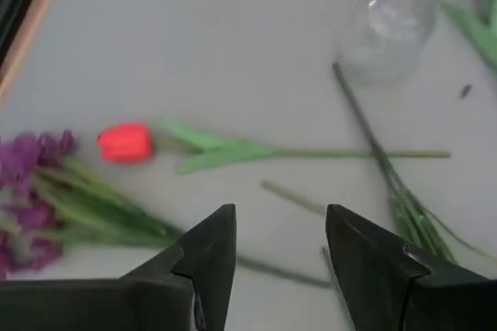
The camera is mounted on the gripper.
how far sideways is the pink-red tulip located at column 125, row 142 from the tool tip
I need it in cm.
Around 12 centimeters to the left.

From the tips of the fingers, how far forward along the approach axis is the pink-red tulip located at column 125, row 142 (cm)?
It's 16 centimeters.

